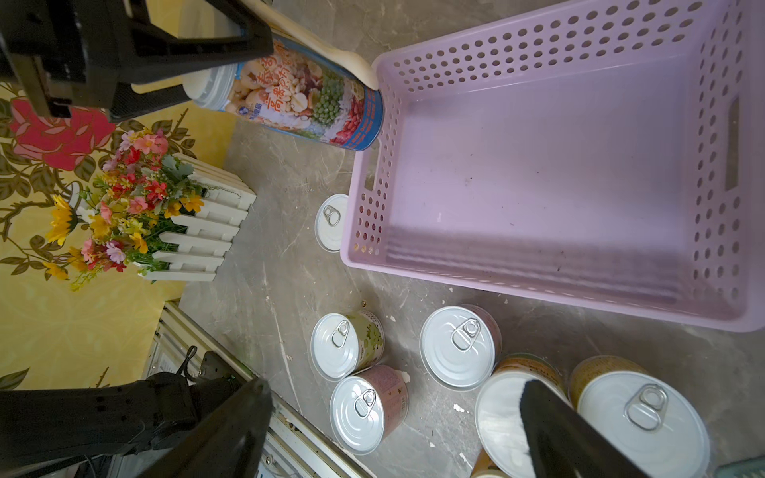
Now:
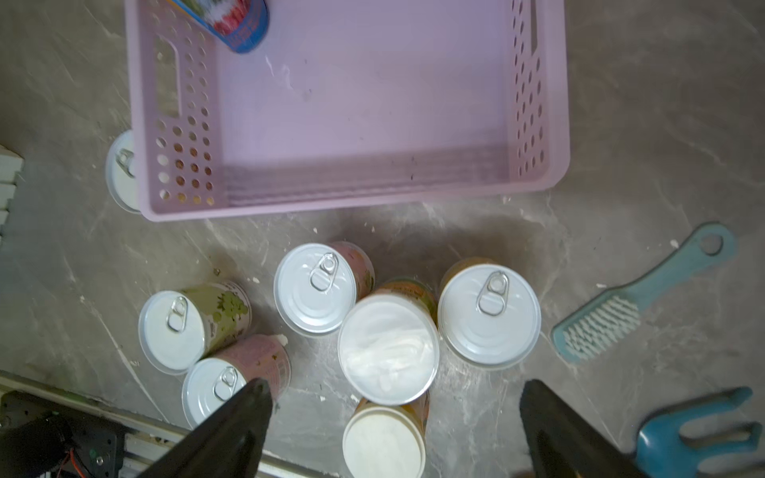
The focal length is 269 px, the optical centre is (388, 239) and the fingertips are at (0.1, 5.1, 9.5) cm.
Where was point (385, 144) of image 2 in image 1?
[535, 234]
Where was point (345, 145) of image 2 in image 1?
[494, 226]
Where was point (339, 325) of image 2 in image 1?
[474, 386]
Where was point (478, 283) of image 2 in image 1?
[628, 390]
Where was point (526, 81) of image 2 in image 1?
[714, 210]
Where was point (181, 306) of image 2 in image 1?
[344, 328]
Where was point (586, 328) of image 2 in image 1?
out of view
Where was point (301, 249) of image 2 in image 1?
[447, 308]
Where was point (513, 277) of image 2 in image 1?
[675, 396]
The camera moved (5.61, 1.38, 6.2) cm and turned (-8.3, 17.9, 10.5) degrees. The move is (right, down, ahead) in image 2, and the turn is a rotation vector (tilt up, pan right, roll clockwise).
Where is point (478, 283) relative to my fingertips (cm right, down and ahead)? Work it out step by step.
In image 1: (628, 390)
Lens distortion: small
With the camera's turn undone = (628, 390) rotated by (8.3, -17.9, -10.5) degrees = (513, 292)
Parallax in x = 513 - 478 = 35 px
Pixels from centre = 513 - 388 = 125 px
Depth = (focal length * move right - pixels from centre * move ahead) / parallax = (269 * 5.61 - 125 * 6.2) / 35 = (1509.09 - 775) / 35 = 734.09 / 35 = 21.0 cm
Right of the camera ~ 7.0 cm
Down from the camera ~ 3.2 cm
From the fingertips = (right, down, depth) - fingertips = (7.0, 3.2, 21.0) - (0.1, 5.1, 9.5) = (6.9, -1.9, 11.5) cm
Would closing now pinch that exact spot? no
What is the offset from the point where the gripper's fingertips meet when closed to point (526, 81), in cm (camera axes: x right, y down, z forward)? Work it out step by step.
In image 1: (714, 210)
Lens distortion: small, but non-square pixels can throw off triangulation
Depth ~ 22.2 cm
Right of the camera ~ 11.3 cm
Down from the camera ~ -12.2 cm
From the fingertips = (right, down, depth) - fingertips = (11.3, -12.2, 22.2) - (0.1, 5.1, 9.5) = (11.2, -17.3, 12.7) cm
Would closing now pinch that exact spot? no
